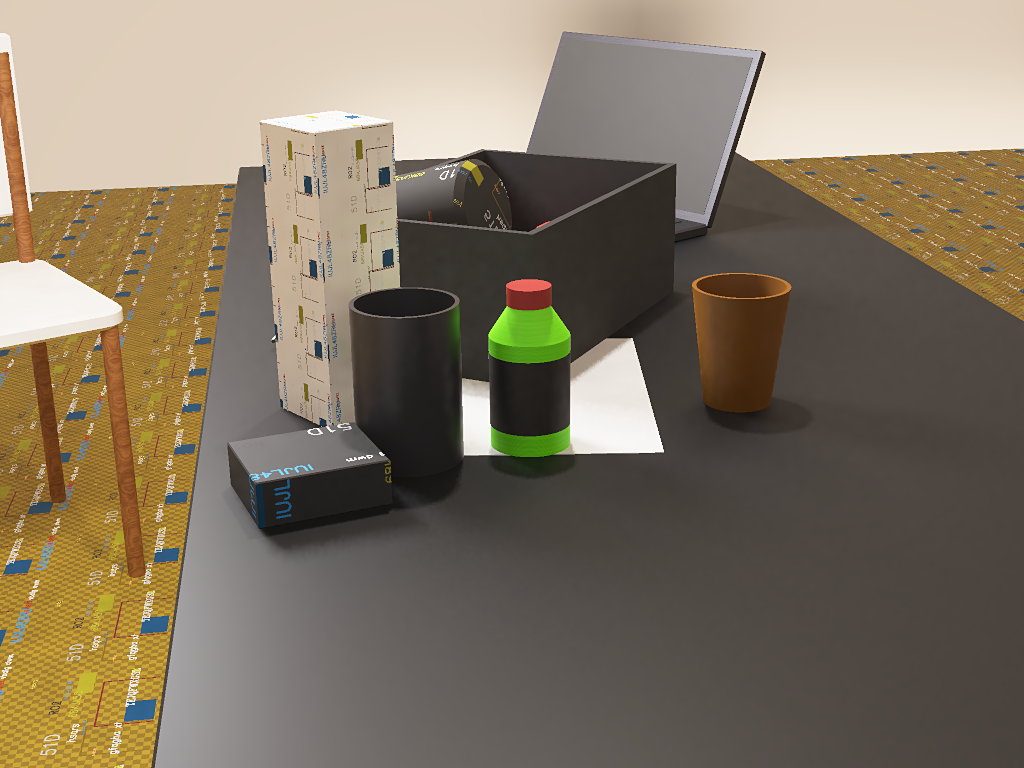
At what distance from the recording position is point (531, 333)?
932 millimetres

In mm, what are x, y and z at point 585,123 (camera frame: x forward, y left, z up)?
(1699, -88, 310)

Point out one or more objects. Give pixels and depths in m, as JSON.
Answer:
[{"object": "box", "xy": [326, 248], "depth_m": 0.962}, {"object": "bottle", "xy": [529, 374], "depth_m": 0.936}]

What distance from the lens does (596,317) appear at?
117.5 cm

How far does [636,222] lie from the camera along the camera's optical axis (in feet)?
4.023

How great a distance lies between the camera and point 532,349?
930 mm

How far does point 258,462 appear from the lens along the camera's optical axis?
0.876 meters

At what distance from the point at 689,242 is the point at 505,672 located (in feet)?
2.916

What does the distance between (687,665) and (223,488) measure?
35.3cm

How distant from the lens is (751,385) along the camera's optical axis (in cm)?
102.2

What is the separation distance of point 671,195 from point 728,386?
32.2 centimetres

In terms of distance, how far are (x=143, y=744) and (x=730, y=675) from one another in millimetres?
1391

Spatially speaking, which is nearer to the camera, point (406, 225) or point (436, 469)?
point (436, 469)

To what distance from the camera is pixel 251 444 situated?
0.905m

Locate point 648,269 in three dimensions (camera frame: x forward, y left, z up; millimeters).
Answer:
(1268, -121, 102)

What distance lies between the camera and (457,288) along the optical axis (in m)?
1.087

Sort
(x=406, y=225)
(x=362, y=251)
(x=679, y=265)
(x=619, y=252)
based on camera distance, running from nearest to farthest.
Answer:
(x=362, y=251) → (x=406, y=225) → (x=619, y=252) → (x=679, y=265)

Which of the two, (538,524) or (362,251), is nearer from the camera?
(538,524)
